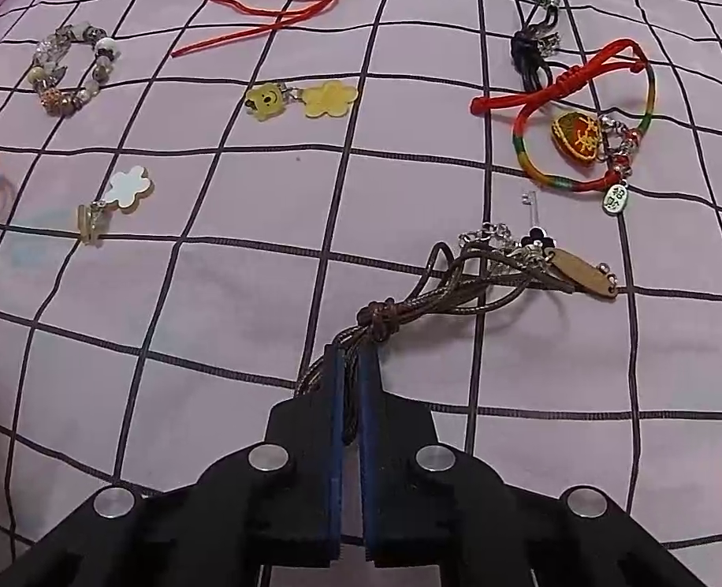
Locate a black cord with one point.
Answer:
(537, 29)

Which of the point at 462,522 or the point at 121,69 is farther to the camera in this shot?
the point at 121,69

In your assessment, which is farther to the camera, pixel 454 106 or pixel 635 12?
pixel 635 12

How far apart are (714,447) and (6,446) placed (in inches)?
8.77

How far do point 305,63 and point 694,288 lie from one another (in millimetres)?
169

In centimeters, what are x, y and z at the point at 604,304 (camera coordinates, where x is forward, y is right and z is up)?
(13.3, 7.3, -0.4)

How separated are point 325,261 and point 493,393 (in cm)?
6.1

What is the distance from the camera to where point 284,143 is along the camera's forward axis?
0.532 feet

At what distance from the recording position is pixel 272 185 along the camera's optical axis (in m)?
0.155

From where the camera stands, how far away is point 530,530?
0.230ft

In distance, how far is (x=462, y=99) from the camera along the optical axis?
16.6 cm

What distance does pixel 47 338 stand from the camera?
0.450 ft

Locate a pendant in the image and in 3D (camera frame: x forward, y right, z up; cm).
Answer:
[585, 124], at (14.9, 7.9, 5.7)

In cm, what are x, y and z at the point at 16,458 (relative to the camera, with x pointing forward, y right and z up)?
(12.2, -11.0, -5.6)

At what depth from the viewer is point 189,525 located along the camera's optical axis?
0.209 feet

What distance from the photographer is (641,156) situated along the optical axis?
0.503 ft

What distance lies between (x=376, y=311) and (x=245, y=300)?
39 mm

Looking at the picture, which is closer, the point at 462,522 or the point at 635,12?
the point at 462,522

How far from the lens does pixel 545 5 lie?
19.5 centimetres

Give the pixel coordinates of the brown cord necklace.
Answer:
(459, 286)
